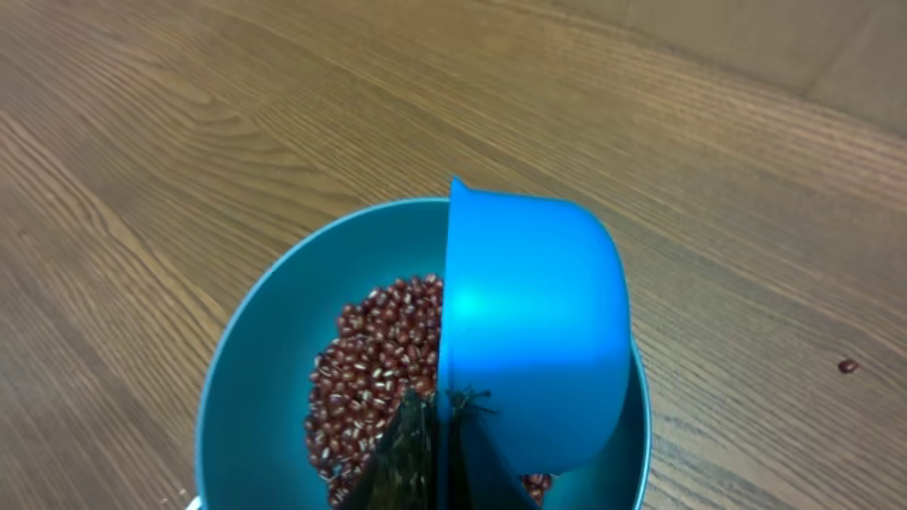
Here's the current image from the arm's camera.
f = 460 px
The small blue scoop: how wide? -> about 1.7 in
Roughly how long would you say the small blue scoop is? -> about 2.7 in
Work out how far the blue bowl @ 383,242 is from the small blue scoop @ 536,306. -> about 5.2 in
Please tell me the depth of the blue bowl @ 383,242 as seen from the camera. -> about 8.7 in
